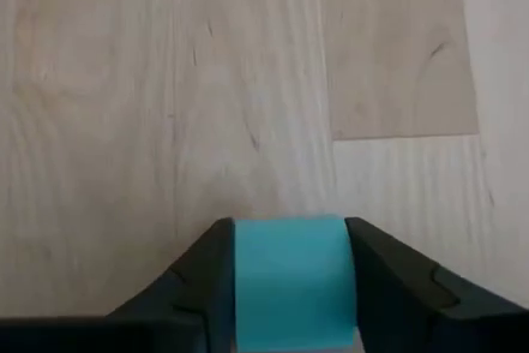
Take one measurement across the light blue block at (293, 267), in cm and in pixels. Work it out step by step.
Real size ≈ 3.1 cm
Edges: (291, 219), (297, 350)
Size in pixels = sqrt((297 - 291)^2 + (350 - 219)^2) = 131 px
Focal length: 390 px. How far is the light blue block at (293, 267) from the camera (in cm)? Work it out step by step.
Distance from the camera = focal length * real size / size in pixels = 390 * 3.1 / 131 = 9.2 cm
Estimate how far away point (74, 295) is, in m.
0.097
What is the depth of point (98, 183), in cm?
10.1
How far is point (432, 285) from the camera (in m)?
0.068
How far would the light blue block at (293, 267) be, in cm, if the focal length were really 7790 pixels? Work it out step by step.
Distance from the camera = focal length * real size / size in pixels = 7790 * 3.1 / 131 = 184.3 cm
